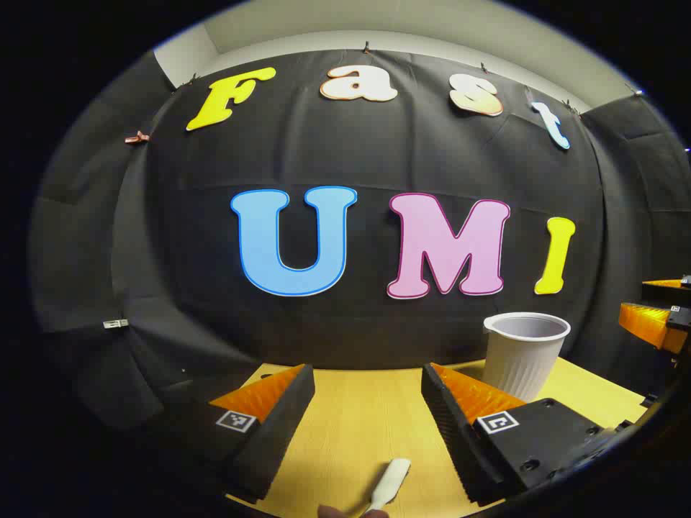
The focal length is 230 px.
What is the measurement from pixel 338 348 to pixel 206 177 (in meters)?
0.654

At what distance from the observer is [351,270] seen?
0.553 meters

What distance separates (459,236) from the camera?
518 millimetres

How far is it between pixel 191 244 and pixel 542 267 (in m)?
1.038

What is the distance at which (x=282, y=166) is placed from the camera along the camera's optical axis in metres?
0.498

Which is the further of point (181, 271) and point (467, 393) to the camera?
point (181, 271)

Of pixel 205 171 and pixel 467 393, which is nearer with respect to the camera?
pixel 467 393

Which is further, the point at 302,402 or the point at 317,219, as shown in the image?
the point at 317,219

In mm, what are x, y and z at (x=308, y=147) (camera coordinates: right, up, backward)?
(-94, 303, -488)

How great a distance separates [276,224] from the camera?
0.524 metres

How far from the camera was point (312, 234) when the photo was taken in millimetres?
531

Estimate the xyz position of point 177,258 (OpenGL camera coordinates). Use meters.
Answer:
(-0.498, 0.004, -0.549)

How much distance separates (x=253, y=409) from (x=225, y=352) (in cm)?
69.2

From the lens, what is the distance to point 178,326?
1.914 feet

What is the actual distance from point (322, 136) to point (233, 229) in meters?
0.339

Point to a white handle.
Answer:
[389,483]

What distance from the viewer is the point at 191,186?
20.07 inches

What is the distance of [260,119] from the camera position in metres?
0.476
